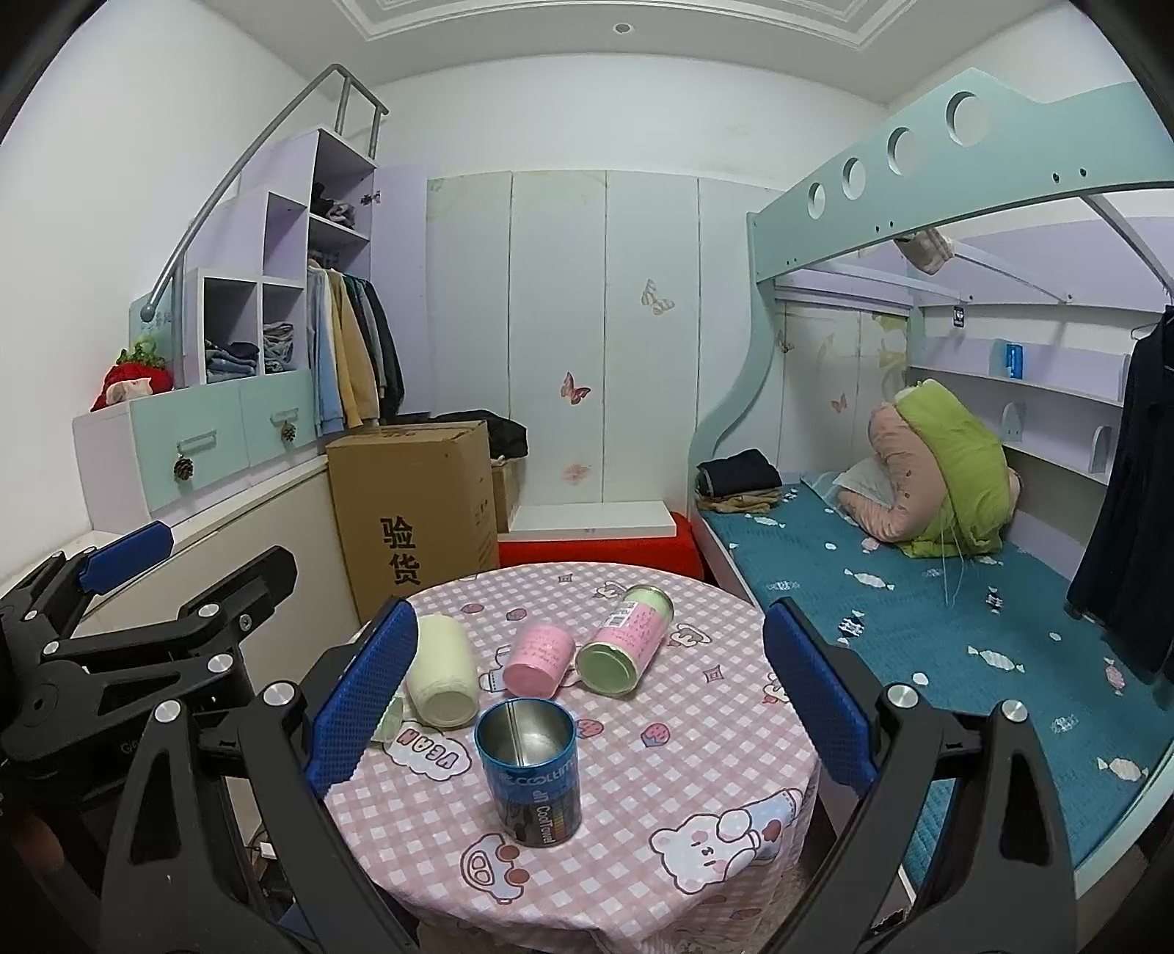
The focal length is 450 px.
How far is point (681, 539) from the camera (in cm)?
167.4
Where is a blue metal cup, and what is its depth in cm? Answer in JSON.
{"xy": [523, 740], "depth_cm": 26.4}
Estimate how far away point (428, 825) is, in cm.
26.7
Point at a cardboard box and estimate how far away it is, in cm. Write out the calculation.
Pixel: (507, 472)
Opposite edges: (507, 459), (507, 530)
Size in pixels = 530 − 459 = 71 px
Actual size ≈ 27.3 cm
Distance = focal length × actual size / size in pixels = 450 × 27.3 / 71 = 173.0 cm
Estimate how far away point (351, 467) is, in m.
1.193
